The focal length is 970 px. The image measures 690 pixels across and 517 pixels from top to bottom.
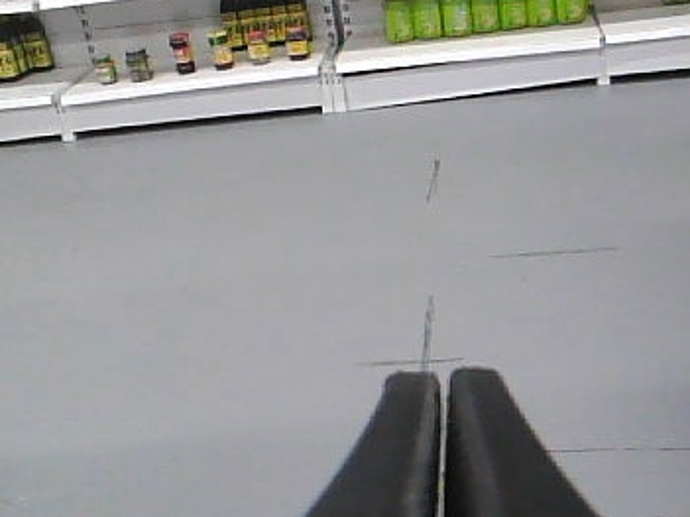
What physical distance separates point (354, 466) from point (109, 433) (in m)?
1.779

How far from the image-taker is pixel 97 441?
1785 mm

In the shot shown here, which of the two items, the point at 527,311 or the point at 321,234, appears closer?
the point at 527,311

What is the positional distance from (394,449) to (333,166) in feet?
8.979

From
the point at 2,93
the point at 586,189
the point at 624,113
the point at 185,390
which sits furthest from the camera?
the point at 2,93

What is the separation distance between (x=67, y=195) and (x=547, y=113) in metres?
1.439

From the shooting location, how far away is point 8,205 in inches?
114.80

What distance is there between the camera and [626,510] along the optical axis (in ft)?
4.616

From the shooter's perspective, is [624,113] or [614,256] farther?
[624,113]

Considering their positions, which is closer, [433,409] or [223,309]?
[433,409]

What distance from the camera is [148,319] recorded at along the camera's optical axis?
7.082 ft

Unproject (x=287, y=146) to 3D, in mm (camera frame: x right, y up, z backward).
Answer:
(-177, 345, -3008)

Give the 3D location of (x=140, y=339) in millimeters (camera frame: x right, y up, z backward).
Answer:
(-420, -165, -2084)

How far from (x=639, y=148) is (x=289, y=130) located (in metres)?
1.128

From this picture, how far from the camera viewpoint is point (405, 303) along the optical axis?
204.0 cm

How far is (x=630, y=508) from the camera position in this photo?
140.9 cm

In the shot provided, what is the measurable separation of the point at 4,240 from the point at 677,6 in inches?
89.23

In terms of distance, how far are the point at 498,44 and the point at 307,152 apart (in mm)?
761

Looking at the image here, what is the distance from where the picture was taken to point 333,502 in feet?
0.289

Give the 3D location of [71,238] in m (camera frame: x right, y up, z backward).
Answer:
(-0.707, 0.054, -2.623)

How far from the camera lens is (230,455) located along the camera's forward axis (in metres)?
1.680

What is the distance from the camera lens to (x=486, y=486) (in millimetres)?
89

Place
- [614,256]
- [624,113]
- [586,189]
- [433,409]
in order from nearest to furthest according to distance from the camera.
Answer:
[433,409] → [614,256] → [586,189] → [624,113]
